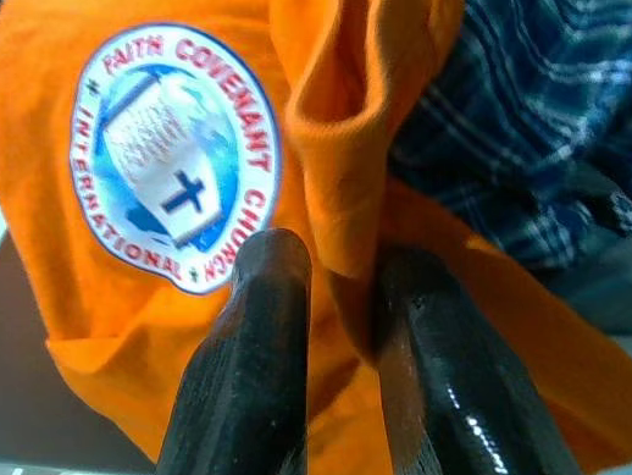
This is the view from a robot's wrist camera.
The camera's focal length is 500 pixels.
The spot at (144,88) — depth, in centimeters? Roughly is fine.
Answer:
~16 cm
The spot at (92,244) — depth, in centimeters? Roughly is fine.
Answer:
~21 cm
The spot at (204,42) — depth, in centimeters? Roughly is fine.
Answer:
~14 cm
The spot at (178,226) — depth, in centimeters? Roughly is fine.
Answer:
~17 cm
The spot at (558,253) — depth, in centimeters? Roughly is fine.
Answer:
~14 cm
